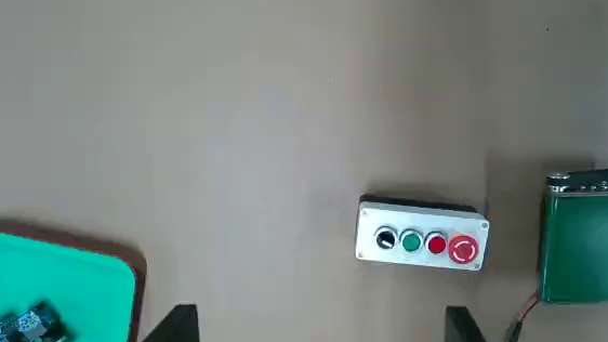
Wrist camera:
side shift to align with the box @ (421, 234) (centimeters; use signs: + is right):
9.8
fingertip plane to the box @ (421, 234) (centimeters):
38.6
